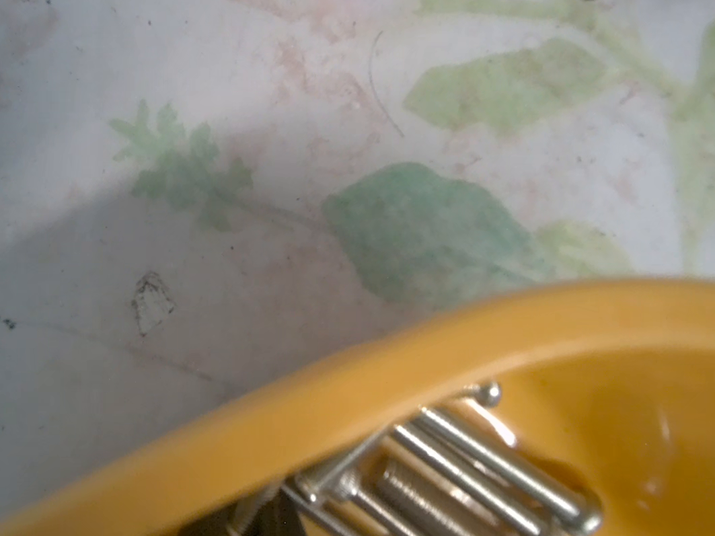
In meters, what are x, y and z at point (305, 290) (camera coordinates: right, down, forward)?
(-0.012, 0.005, 0.102)

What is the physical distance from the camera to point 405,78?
108mm

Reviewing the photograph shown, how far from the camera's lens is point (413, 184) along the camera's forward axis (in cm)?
10.8

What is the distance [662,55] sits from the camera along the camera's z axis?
0.123 metres

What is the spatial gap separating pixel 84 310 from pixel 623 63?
0.437 ft

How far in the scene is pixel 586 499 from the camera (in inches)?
4.25

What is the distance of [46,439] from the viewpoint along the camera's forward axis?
3.42 inches

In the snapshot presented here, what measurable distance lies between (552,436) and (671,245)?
0.163ft

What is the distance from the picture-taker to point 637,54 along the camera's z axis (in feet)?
0.399

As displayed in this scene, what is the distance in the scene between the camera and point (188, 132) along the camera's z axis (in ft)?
0.311

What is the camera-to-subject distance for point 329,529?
0.097m

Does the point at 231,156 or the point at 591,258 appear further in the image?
the point at 591,258

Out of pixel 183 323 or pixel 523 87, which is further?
pixel 523 87

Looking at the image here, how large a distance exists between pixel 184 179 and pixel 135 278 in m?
0.023

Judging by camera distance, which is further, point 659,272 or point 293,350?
point 659,272

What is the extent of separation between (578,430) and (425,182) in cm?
5.5

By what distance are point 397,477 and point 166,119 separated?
0.086m

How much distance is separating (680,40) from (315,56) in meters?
0.083

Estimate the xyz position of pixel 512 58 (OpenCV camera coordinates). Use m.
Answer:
(0.033, -0.045, 0.114)

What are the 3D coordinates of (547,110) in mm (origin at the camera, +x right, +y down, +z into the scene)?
(41, -34, 116)

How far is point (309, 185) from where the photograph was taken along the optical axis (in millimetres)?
102
